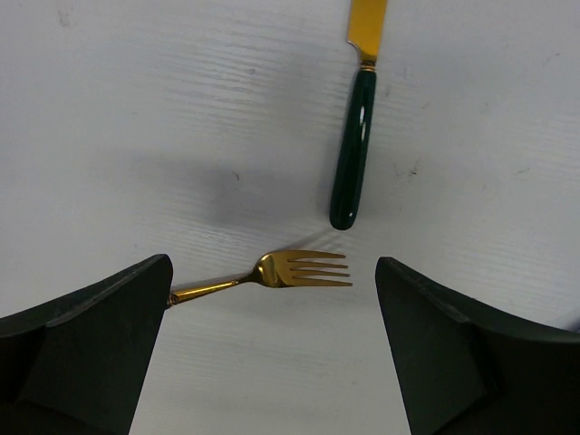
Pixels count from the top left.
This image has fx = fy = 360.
If the green-handled knife at pixel column 353, row 154 stays put, does the gripper need to shift left to align with it? No.
From the green-handled knife at pixel column 353, row 154, is the gold fork at pixel column 304, row 268 down or up in the frame? Down.
Relative to the gold fork at pixel column 304, row 268, is the gripper on the right or the left in this photo? Left.
